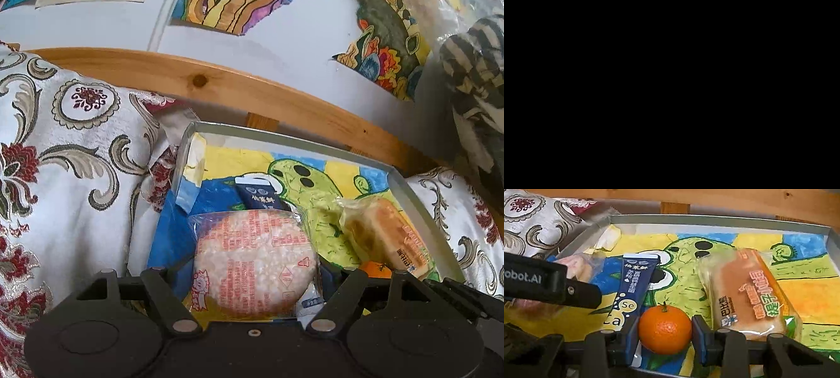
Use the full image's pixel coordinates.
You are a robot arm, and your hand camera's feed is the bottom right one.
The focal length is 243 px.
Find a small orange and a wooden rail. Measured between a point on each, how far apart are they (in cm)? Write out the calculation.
Small orange: pixel (664, 327), depth ≈ 12.7 cm
Wooden rail: pixel (695, 189), depth ≈ 36.3 cm
Gap across the image ≈ 15.6 cm
Depth gap = 36.3 − 12.7 = 23.6 cm
Total distance = √(gap across the image² + depth gap²) = √(15.6² + 23.6²) = 28.3 cm
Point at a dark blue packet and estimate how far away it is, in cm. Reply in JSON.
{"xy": [636, 284], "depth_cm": 24.9}
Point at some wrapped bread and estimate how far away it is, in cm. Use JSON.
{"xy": [750, 294], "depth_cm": 15.3}
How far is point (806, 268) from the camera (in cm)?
26.0
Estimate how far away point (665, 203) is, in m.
0.382
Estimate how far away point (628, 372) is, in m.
0.134
